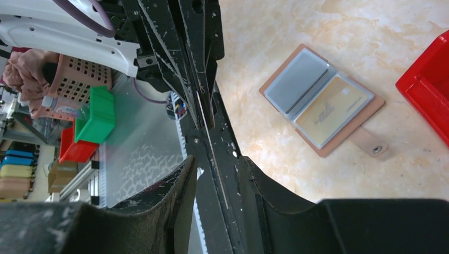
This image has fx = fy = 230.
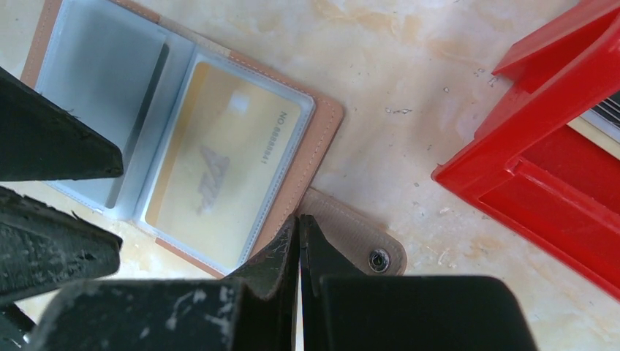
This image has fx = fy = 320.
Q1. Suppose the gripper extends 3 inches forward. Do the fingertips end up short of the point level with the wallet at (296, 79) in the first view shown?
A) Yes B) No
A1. A)

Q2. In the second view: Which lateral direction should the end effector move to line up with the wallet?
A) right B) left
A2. B)

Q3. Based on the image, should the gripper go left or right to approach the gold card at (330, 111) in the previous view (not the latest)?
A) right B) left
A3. A)

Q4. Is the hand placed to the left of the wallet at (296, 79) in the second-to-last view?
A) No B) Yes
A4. B)

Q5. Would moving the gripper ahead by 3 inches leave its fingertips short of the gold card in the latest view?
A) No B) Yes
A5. A)

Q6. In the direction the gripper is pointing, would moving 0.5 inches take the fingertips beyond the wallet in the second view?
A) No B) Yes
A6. A)

